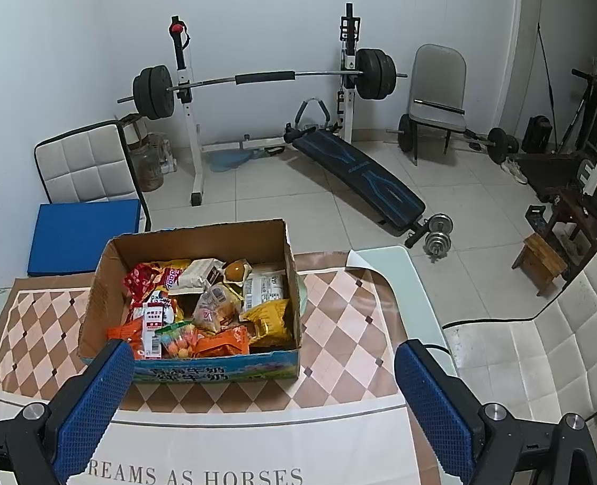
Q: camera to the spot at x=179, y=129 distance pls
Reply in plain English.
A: 2.13 m, roughly.
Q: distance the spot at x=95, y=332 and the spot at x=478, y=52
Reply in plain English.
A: I'd say 2.85 m.
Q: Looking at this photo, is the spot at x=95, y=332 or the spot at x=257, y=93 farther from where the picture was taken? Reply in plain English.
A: The spot at x=257, y=93, by depth.
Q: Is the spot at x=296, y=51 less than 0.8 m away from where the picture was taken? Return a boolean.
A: False
